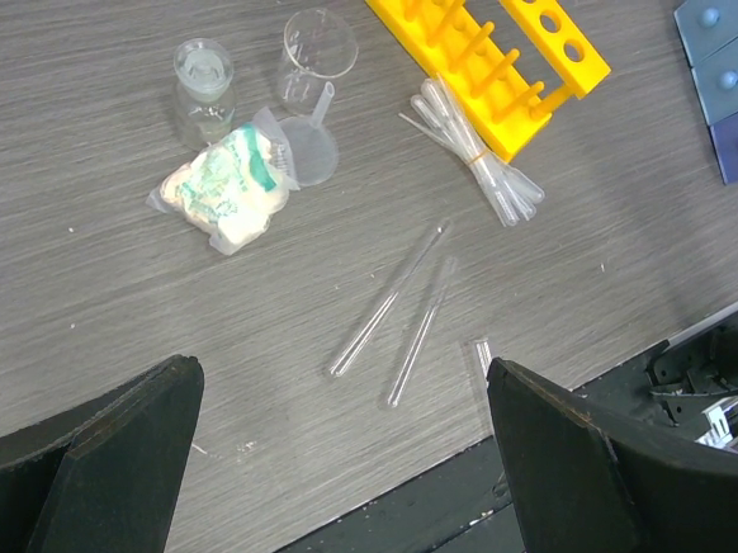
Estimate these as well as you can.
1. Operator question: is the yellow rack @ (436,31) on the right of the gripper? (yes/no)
Yes.
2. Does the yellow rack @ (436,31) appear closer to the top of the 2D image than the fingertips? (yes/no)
Yes.
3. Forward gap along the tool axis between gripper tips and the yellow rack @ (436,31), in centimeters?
40.4cm.
